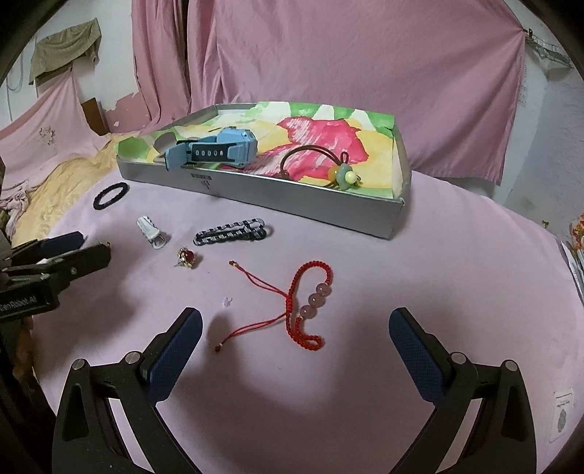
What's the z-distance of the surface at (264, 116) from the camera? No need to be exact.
About 14 in.
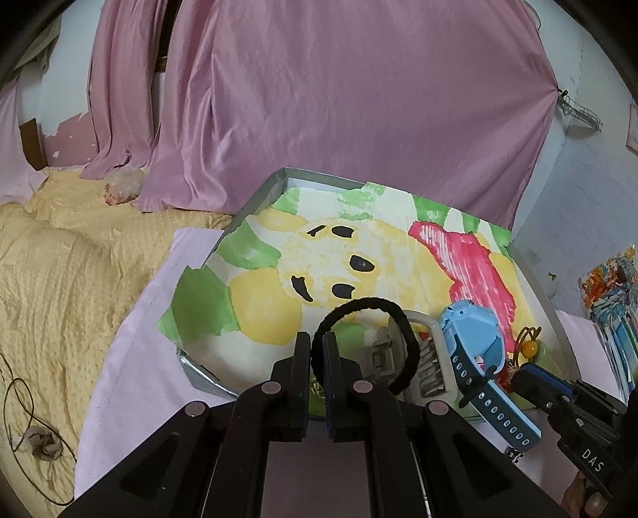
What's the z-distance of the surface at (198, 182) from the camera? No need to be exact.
About 23 in.
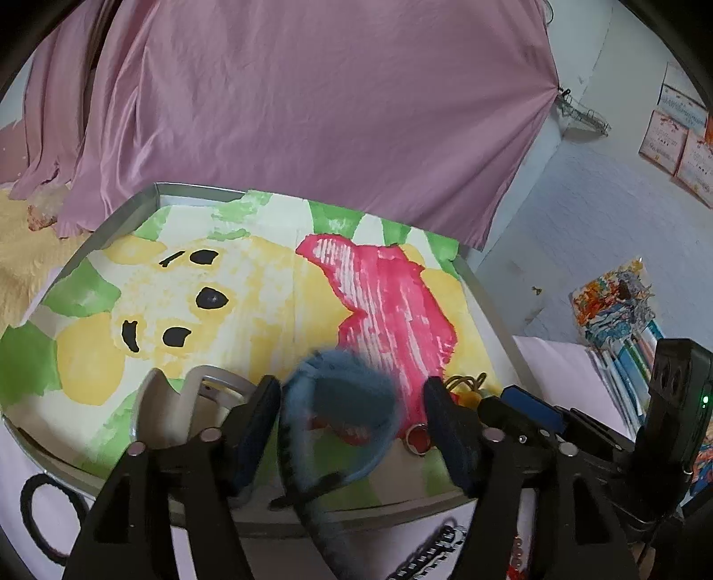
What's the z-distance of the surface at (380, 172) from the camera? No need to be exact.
About 32 in.
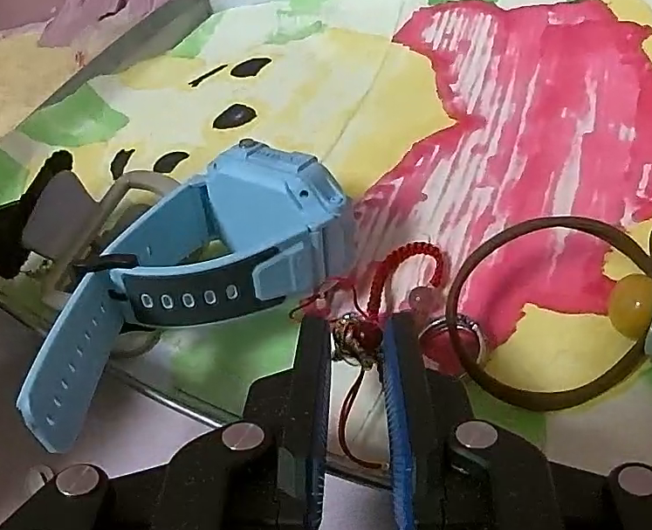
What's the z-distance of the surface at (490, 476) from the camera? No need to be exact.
About 3 in.
